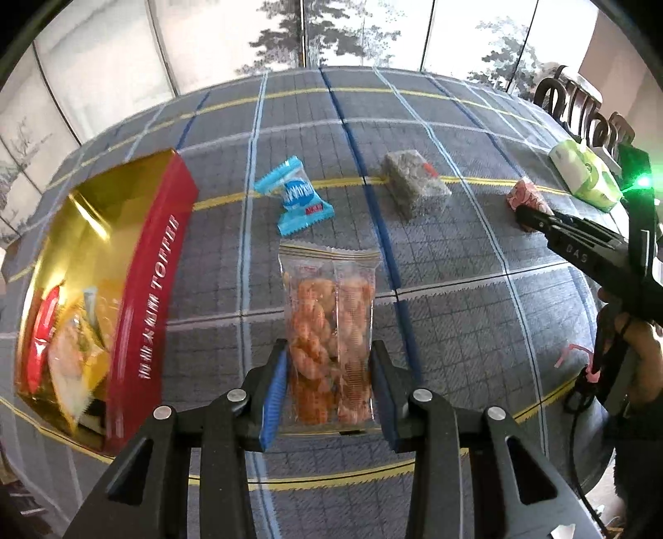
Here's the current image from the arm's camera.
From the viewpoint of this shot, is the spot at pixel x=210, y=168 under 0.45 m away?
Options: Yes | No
Yes

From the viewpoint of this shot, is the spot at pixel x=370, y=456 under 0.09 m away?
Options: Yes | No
No

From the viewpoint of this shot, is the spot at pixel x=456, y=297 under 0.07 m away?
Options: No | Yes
No

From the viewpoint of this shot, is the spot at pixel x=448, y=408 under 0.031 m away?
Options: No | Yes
No

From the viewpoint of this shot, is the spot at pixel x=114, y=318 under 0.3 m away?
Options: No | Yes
Yes

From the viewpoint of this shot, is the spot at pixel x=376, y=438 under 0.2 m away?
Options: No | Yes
Yes

